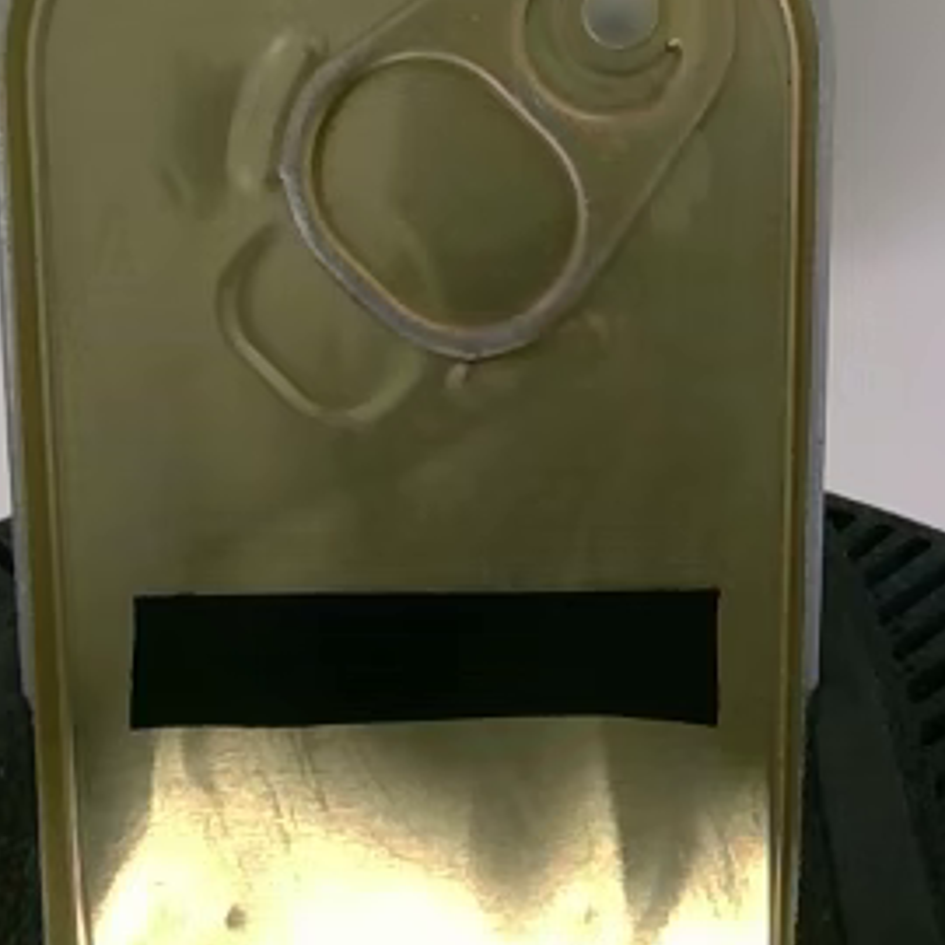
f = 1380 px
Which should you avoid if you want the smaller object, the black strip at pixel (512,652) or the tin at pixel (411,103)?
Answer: the tin
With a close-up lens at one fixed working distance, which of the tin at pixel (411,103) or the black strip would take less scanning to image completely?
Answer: the black strip
